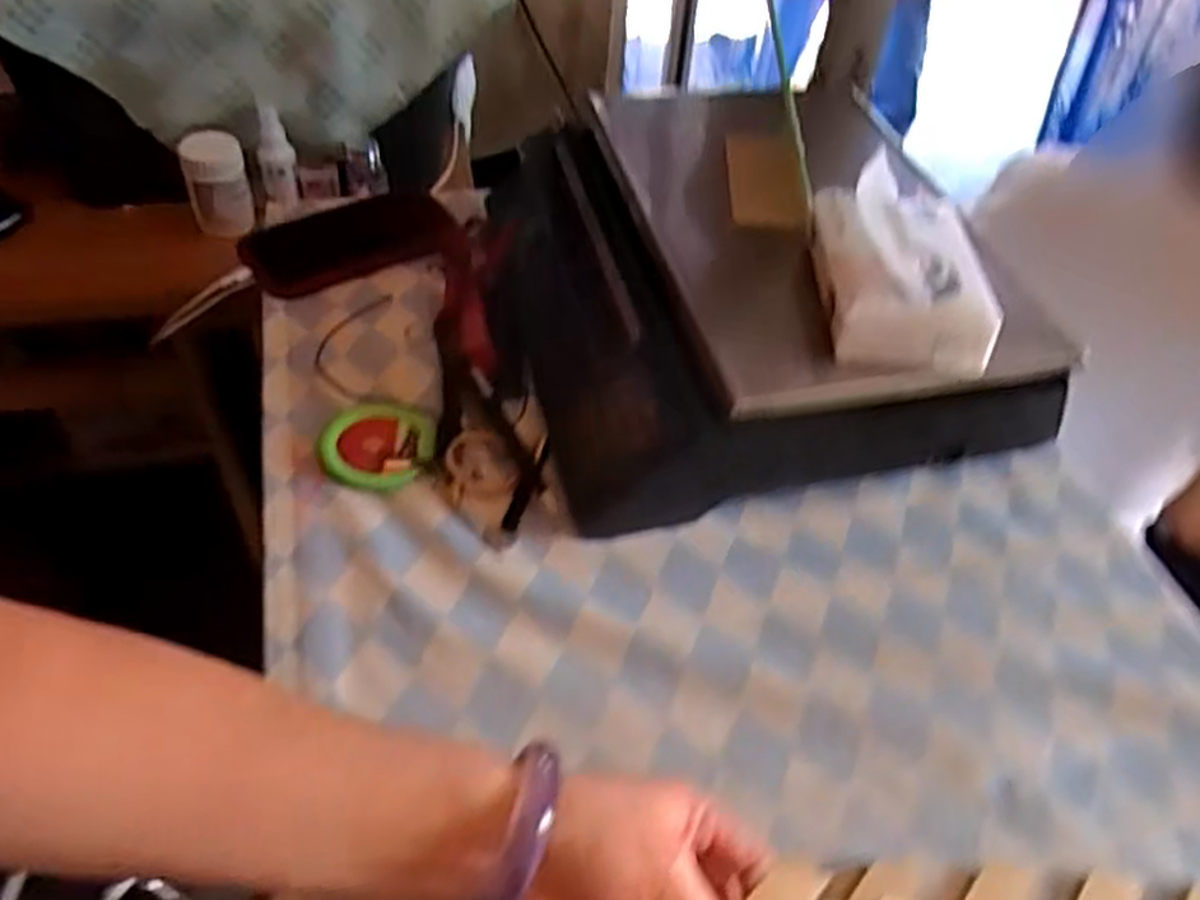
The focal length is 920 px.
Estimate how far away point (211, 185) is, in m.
0.864
